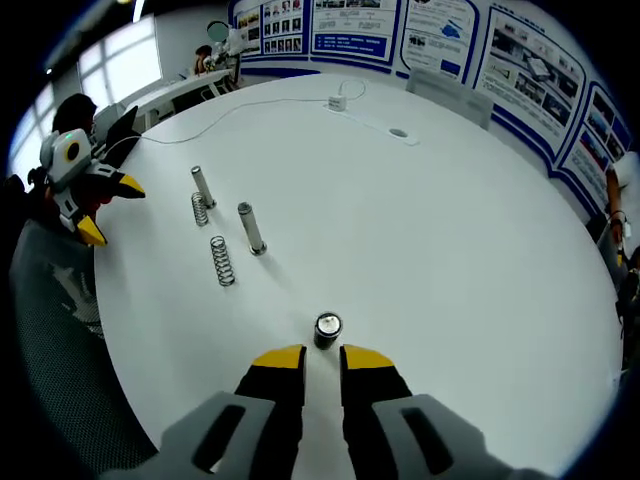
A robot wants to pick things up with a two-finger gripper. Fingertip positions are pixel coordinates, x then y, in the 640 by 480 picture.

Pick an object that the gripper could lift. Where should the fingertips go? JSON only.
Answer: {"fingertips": [[226, 233], [280, 229]]}

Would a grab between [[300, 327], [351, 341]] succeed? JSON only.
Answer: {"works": true}

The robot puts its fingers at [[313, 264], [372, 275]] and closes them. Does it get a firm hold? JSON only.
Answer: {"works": false, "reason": "misses"}

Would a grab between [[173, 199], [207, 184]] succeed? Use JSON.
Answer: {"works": false, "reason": "misses"}

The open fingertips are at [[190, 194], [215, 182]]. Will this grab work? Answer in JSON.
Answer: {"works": true}

